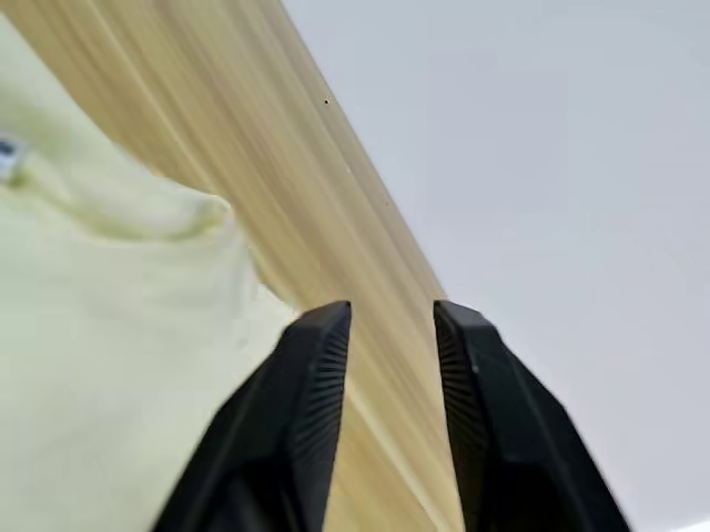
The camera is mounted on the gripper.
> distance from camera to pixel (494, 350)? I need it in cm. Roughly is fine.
approximately 7 cm
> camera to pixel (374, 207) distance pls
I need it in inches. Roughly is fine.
approximately 17 in
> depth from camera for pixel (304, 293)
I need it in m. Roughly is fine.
approximately 0.30 m
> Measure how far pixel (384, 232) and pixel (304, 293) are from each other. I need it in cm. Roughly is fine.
approximately 17 cm
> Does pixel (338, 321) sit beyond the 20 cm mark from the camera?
no
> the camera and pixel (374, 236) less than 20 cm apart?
no
